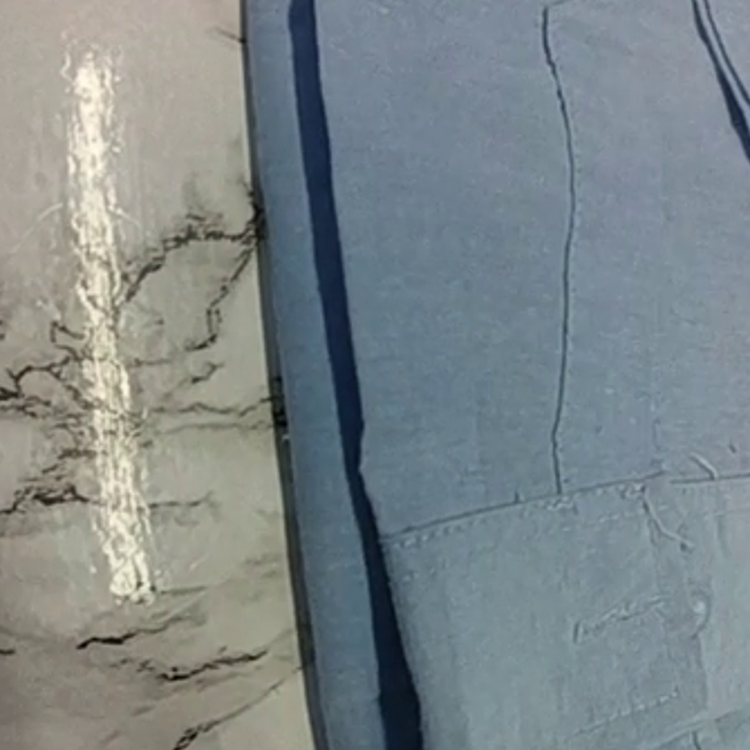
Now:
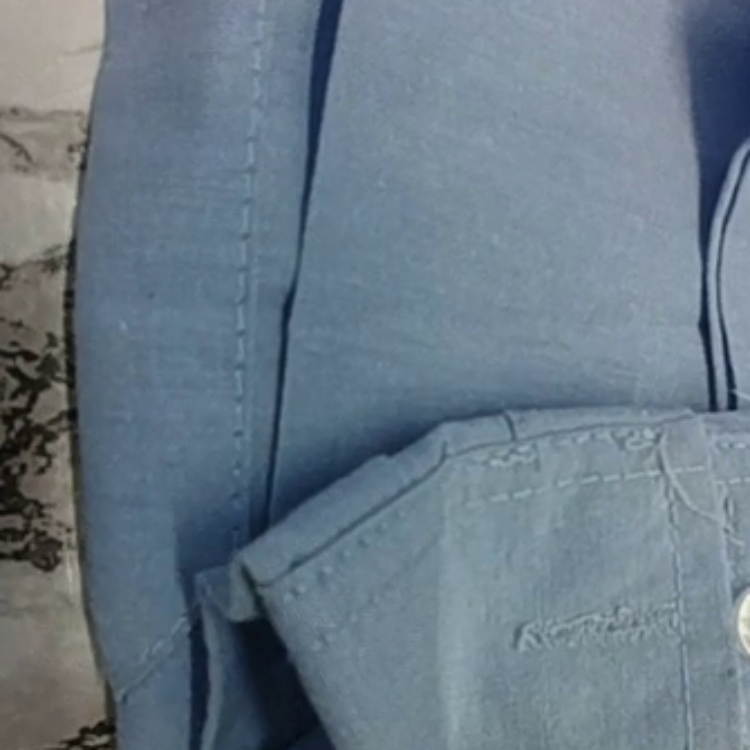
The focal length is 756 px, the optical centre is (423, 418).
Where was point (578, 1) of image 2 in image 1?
out of view
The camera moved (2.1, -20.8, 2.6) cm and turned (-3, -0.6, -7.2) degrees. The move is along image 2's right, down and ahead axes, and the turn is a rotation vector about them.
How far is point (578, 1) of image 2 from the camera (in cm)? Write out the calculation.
Match in image 1: out of view, so can't triangulate
Estimated depth: about 9.2 cm
